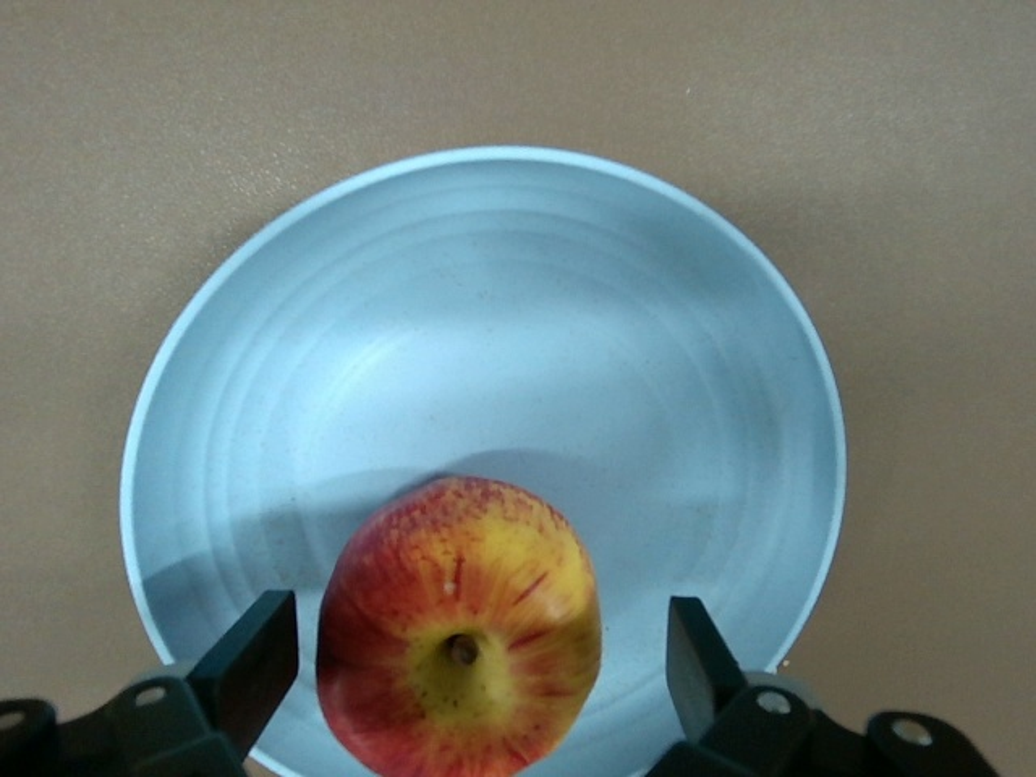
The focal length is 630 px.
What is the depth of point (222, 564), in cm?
17.8
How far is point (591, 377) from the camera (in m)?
0.190
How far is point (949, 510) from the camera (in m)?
0.225
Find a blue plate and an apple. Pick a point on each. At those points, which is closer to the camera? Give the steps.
Blue plate: pixel (538, 319), depth ≈ 18.3 cm
Apple: pixel (458, 635), depth ≈ 14.2 cm
Compare the depths: 14.2 < 18.3
Closer: apple
